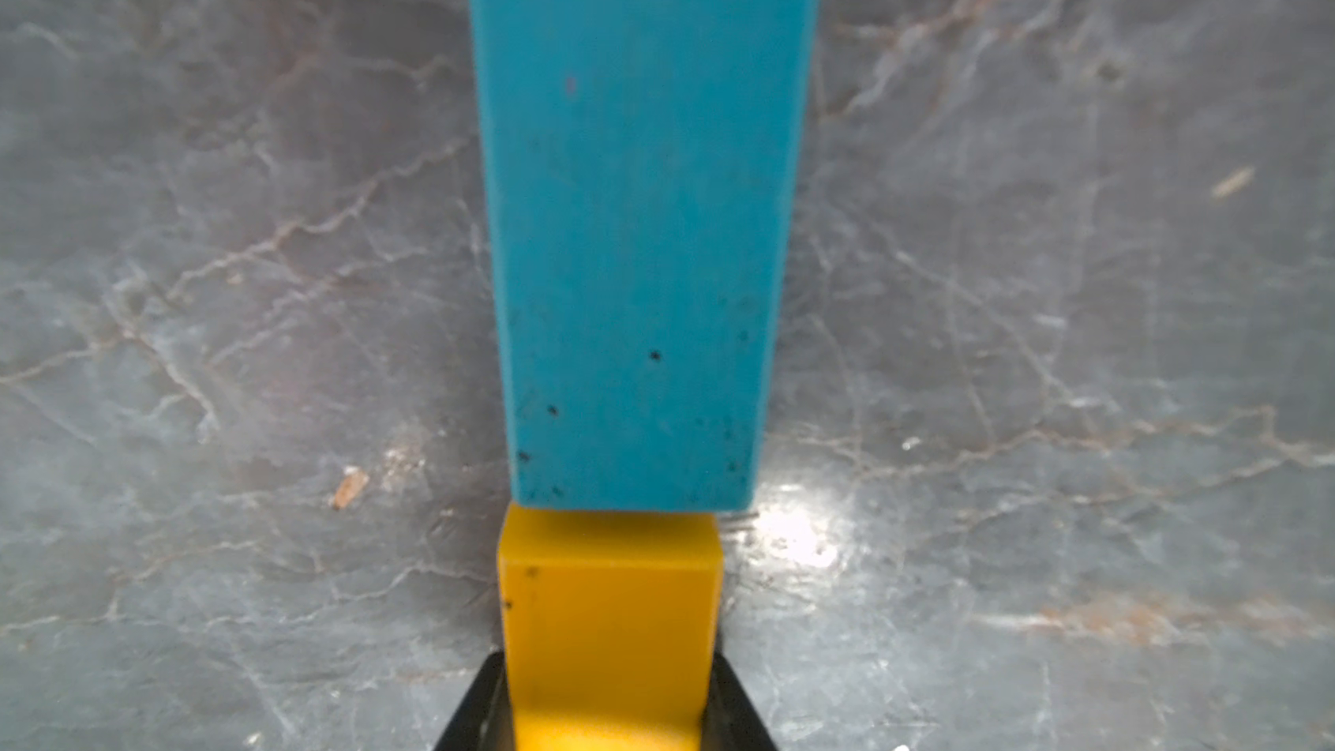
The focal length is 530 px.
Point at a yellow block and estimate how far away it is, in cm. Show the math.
Location: (589, 730)
Endpoints: (509, 689), (706, 689)
Apparent size = 706 - 509 = 197 px
Actual size ≈ 3.0 cm
Distance = focal length × actual size / apparent size = 530 × 3.0 / 197 = 8.1 cm
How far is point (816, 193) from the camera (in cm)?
6.3
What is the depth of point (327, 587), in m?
0.090
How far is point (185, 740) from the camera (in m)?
0.107
